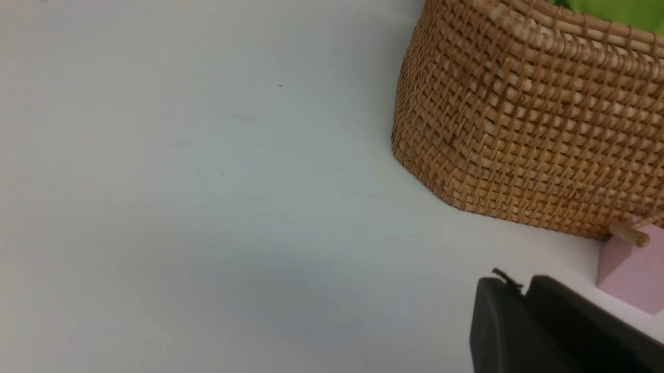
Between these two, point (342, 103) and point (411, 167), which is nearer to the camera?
point (411, 167)

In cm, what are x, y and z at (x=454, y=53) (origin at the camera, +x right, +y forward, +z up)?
(6.7, 26.2, 7.8)

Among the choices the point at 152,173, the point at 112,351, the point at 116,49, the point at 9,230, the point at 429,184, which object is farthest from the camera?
the point at 116,49

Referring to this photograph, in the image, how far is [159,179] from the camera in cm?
27.1

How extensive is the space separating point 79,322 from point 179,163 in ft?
0.363

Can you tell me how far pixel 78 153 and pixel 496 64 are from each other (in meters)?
0.237

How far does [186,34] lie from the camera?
15.47 inches

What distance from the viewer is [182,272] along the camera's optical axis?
0.230m

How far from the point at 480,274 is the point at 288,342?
11.9 centimetres

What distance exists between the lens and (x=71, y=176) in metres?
0.259

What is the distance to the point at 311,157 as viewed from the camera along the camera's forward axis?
31.2cm

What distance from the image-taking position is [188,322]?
0.698 ft

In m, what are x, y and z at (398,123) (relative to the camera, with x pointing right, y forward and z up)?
(0.045, 0.325, 0.048)

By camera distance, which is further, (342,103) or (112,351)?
(342,103)

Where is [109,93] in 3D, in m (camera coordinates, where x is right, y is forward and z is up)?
(-0.151, 0.317, 0.067)

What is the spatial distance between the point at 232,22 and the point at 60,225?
257 millimetres

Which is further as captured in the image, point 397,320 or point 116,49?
point 116,49

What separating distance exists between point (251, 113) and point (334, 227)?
0.115 m

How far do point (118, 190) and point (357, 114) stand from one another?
179mm

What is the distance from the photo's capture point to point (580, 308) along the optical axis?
0.317 feet

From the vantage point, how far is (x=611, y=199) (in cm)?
28.2

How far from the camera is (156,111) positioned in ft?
1.029

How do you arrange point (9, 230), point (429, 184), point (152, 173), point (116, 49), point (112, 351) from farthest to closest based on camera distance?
point (116, 49) > point (429, 184) > point (152, 173) > point (9, 230) > point (112, 351)
